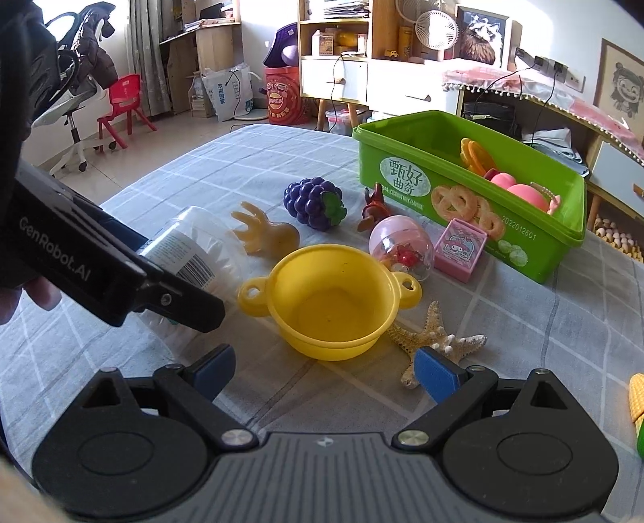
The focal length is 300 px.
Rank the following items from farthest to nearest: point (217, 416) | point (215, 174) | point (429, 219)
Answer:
point (215, 174), point (429, 219), point (217, 416)

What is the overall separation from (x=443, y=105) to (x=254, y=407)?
1171 mm

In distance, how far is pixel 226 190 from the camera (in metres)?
0.337

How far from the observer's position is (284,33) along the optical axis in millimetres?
1091

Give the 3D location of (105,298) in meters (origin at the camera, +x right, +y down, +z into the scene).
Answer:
(-0.066, 0.006, 0.072)

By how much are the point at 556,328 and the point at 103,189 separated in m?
1.683

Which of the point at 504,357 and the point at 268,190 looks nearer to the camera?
the point at 504,357

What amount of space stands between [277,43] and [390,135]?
1.332 meters

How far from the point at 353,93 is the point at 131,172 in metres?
1.167

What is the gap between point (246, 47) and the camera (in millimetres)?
1555

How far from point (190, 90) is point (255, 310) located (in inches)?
91.89

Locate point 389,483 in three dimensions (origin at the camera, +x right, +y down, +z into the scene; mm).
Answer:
(11, 36, 43)

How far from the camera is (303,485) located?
0.141 ft

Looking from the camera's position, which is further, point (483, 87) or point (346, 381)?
point (483, 87)

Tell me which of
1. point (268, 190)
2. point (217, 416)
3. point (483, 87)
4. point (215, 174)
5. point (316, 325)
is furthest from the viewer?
point (483, 87)

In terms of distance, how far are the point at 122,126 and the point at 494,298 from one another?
2711 mm

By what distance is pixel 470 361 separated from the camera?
7.03 inches

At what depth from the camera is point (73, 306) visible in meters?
0.208

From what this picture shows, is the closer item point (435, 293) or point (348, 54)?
point (435, 293)

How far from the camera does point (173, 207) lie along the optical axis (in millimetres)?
319

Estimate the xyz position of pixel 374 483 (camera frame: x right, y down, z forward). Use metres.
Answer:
(0.009, 0.036, 0.043)

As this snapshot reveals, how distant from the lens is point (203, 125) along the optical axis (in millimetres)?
1676

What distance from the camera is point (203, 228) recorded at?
0.180 m
